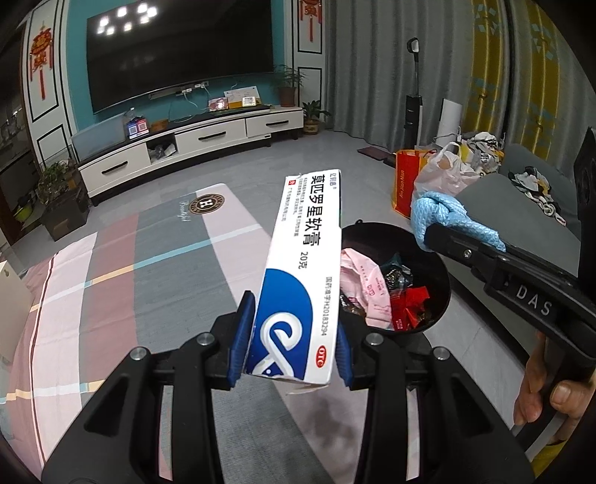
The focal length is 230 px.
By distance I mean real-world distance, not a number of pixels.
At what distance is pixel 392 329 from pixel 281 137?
222.8 centimetres

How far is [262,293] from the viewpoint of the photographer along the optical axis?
0.109m

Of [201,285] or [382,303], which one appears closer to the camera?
[382,303]

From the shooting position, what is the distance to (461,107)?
104.9 cm

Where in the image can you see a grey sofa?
(522,209)

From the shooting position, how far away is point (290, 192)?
150 mm

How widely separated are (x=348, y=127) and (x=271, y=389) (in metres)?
2.657

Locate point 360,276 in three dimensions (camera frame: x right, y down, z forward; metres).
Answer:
(0.100, 0.052, 0.309)

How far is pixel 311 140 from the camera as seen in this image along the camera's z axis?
7.121 ft

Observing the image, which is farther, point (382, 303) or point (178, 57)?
point (178, 57)

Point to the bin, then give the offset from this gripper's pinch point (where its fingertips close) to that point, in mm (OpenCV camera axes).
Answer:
[440,283], offset (254, 39, 188)

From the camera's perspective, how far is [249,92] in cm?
181.3

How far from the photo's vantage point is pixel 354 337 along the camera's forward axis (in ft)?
0.262

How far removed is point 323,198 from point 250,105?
2092mm

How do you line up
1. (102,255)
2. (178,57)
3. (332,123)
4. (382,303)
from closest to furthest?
(382,303) < (102,255) < (178,57) < (332,123)

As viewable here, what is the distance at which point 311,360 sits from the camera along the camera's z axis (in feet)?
0.271

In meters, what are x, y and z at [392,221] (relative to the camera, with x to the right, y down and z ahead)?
(0.542, -0.093, 1.117)

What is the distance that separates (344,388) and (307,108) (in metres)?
2.512

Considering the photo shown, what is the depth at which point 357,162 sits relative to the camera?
5.657 feet

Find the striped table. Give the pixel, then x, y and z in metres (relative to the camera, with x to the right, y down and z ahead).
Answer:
(112, 298), at (-0.289, 0.096, 0.283)

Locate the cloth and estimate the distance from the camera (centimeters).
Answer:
(443, 216), 12.7 centimeters
